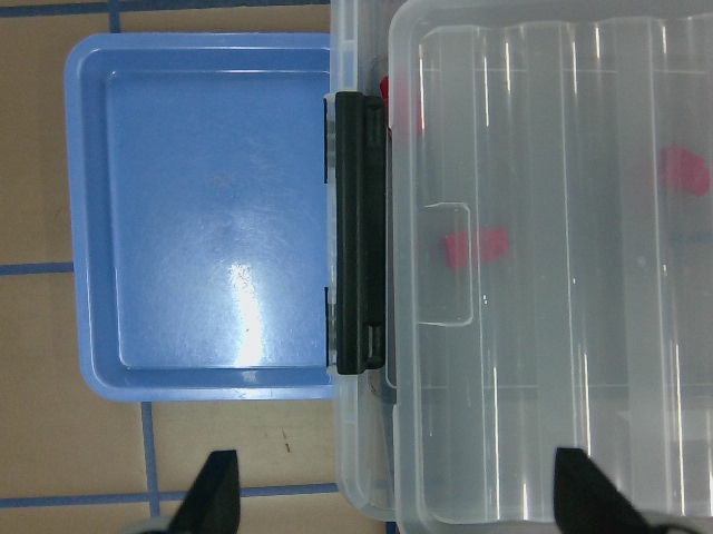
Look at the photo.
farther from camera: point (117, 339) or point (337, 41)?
Point (117, 339), it's more distant.
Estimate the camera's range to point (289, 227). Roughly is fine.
Roughly 497 mm.
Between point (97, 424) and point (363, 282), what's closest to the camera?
The closer one is point (363, 282).
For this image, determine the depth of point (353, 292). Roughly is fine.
Somewhere near 329 mm.
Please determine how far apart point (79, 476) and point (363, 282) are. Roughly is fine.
Roughly 398 mm.
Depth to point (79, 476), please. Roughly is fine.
Roughly 518 mm.
